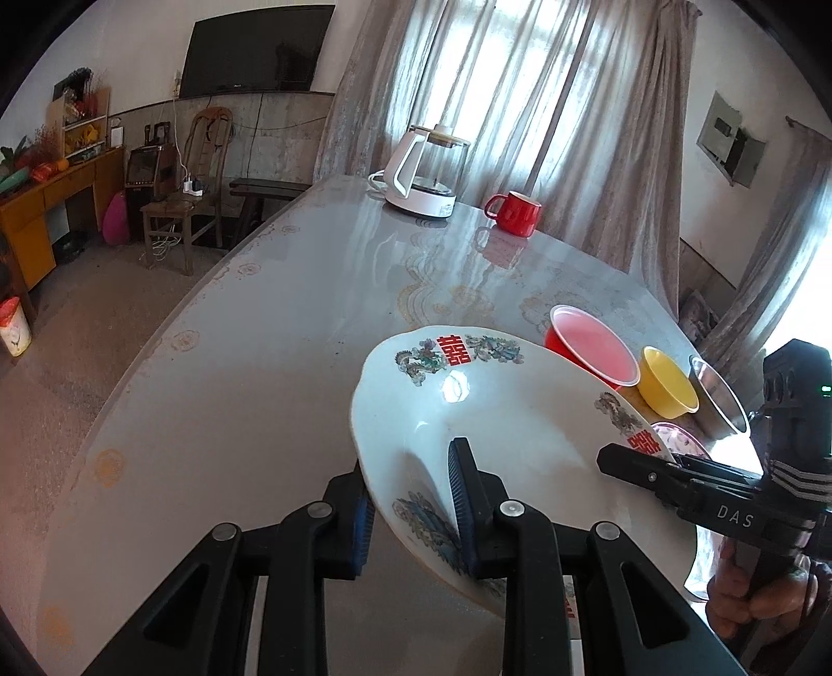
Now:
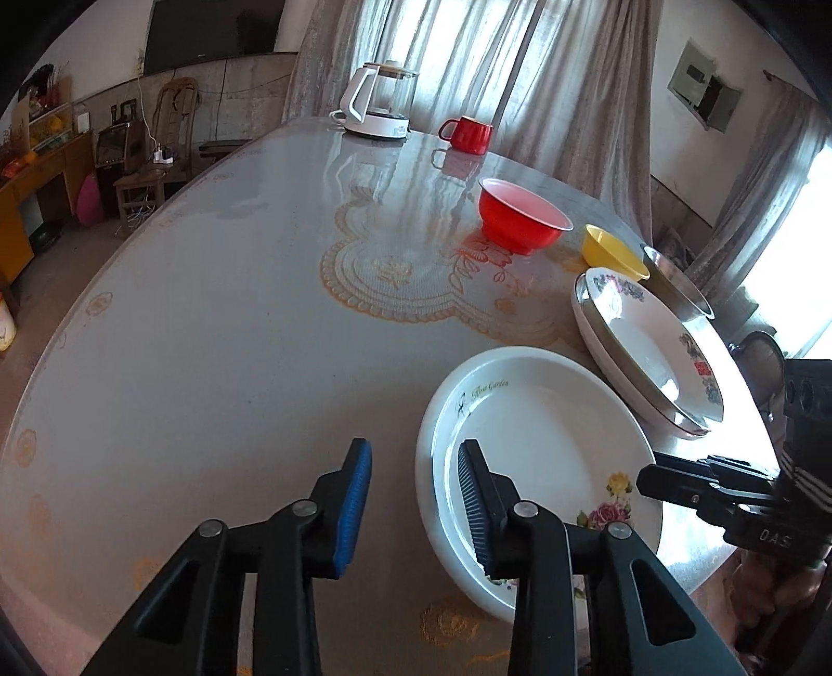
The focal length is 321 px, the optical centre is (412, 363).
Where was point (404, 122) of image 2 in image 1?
[451, 200]
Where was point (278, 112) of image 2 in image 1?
[311, 155]
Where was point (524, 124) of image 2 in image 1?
[558, 186]
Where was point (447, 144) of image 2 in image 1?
[492, 222]
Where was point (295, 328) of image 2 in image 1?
hidden
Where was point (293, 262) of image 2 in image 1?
[343, 450]
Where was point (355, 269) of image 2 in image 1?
hidden
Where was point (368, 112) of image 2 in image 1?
[413, 186]
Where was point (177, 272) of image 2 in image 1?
[200, 444]
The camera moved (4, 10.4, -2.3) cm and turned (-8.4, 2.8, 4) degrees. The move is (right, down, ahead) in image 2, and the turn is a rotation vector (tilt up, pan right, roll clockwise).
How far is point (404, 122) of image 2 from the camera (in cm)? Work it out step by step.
Same point in image 1: (451, 200)
Lens distortion: too large to triangulate
Depth by eye ≈ 51.7 cm
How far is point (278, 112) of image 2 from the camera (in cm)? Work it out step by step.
Same point in image 1: (311, 155)
Lens distortion: too large to triangulate
Depth by eye ≈ 132.6 cm
